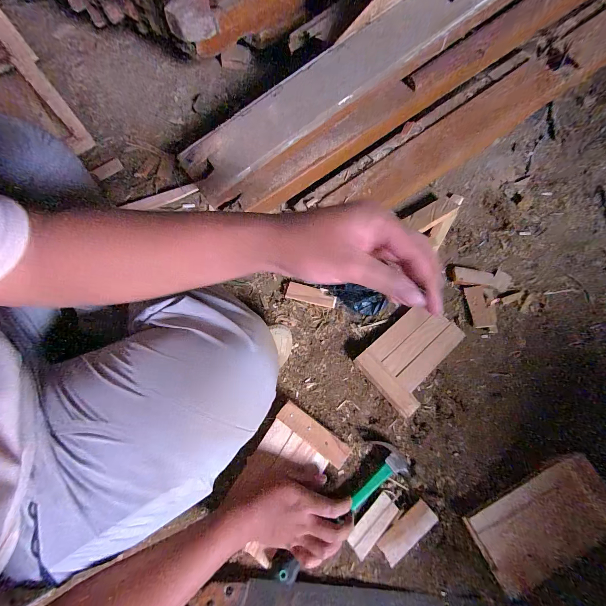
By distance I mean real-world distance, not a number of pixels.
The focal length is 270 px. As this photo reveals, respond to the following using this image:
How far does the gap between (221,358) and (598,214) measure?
0.960 m

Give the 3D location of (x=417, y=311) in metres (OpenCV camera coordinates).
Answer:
(0.246, 0.017, 0.584)

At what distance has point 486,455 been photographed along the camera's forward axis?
0.482 meters

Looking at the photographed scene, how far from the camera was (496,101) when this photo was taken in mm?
614

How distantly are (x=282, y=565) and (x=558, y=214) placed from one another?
0.958m

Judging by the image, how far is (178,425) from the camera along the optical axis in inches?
11.04

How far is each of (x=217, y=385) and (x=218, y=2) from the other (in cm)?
99.6

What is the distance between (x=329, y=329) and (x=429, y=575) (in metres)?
0.416

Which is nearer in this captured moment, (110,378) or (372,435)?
(110,378)

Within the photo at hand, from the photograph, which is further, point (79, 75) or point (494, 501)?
point (79, 75)

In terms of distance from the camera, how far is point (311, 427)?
18.71 inches

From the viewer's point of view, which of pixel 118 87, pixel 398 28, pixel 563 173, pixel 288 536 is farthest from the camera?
pixel 118 87

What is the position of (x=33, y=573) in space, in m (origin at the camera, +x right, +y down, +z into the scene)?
(-0.283, 0.284, 0.287)

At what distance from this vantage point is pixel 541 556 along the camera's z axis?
0.411m

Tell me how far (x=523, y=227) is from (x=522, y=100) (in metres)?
0.277

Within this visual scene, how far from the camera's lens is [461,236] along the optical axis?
666 mm

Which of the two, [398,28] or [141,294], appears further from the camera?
[398,28]

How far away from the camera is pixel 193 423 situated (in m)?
0.281

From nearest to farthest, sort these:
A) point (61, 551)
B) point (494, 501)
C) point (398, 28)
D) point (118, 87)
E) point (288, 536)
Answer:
1. point (61, 551)
2. point (288, 536)
3. point (494, 501)
4. point (398, 28)
5. point (118, 87)

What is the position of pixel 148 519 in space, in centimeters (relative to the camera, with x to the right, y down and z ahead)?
(-17.4, 24.4, 30.7)

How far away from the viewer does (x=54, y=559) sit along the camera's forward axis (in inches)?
11.16

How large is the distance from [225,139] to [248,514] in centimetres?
66.0

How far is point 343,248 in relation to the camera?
212 millimetres
